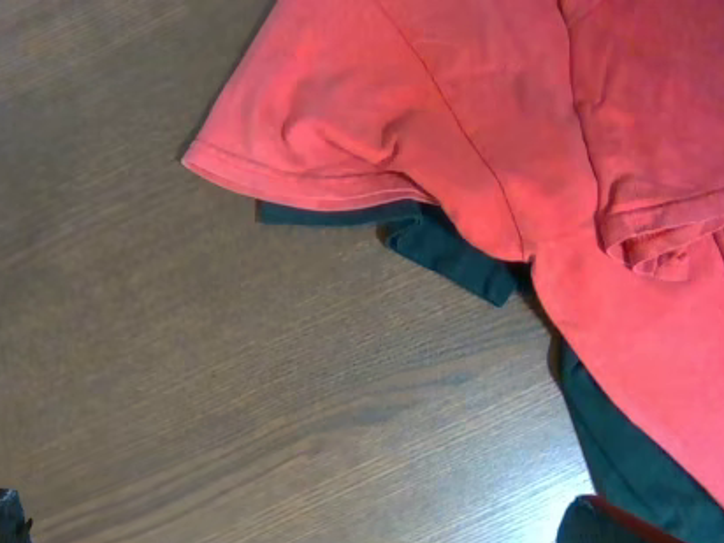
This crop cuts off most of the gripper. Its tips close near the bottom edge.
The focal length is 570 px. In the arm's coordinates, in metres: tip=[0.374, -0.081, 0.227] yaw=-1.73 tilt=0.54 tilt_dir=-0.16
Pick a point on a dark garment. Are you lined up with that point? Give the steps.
Dark garment: at (642, 482)
Where the gripper would land: (292, 423)
Error right in the image ≈ 0.200 m
Error up in the image ≈ -0.032 m
Image right, in the arm's axes = (cos(yaw), sin(yaw)) = (cos(-1.73), sin(-1.73)) = (-0.159, -0.987)
Image up, in the arm's axes = (-sin(yaw), cos(yaw)) = (0.987, -0.159)
Move = error right × image right + error up × image up = 0.200 × (-0.159, -0.987) + (-0.032) × (0.987, -0.159) = (-0.063, -0.192) m
Goal = tip + move = (0.374, -0.081) + (-0.063, -0.192) = (0.311, -0.273) m
Length of the move = √((-0.063)² + (-0.192)²) = 0.202 m
Lined up (within 0.02 m)? 0.202 ≥ 0.02, so no
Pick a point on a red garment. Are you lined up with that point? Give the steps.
Red garment: at (619, 148)
Where the gripper would land: (292, 423)
Error right in the image ≈ 0.187 m
Error up in the image ≈ 0.159 m
Image right, in the arm's axes = (cos(yaw), sin(yaw)) = (cos(-1.73), sin(-1.73)) = (-0.159, -0.987)
Image up, in the arm's axes = (-sin(yaw), cos(yaw)) = (0.987, -0.159)
Move = error right × image right + error up × image up = 0.187 × (-0.159, -0.987) + 0.159 × (0.987, -0.159) = (0.127, -0.210) m
Goal = tip + move = (0.374, -0.081) + (0.127, -0.210) = (0.501, -0.291) m
Length of the move = √(0.127² + (-0.210)²) = 0.245 m
Lined up (within 0.02 m)? 0.245 ≥ 0.02, so no
